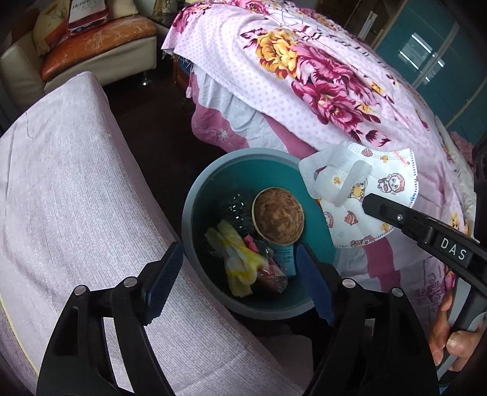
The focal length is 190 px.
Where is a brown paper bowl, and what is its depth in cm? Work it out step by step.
Pixel: (278, 215)
Edge pixels: (278, 187), (278, 244)
Span in pixels = 244 - 187 = 57 px
Real span ~ 10.1 cm
Depth = focal length * real span / span in pixels = 190 * 10.1 / 57 = 33.7 cm
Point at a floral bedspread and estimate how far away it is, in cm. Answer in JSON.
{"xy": [283, 58], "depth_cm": 25.3}
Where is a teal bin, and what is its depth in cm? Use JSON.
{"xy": [251, 171], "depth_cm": 29.7}
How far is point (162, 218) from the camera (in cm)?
17.8
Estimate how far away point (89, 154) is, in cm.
15.0
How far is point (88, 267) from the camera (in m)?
0.112
